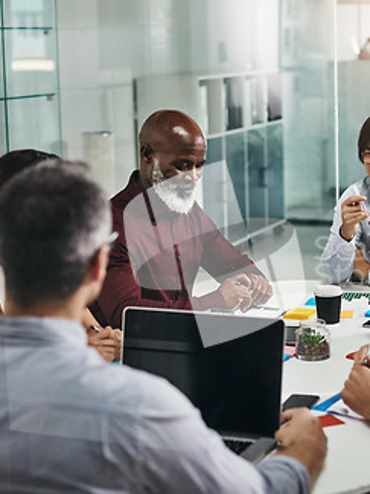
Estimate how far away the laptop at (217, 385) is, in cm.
165.4
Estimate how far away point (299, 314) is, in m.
2.484
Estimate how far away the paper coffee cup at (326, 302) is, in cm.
243.0
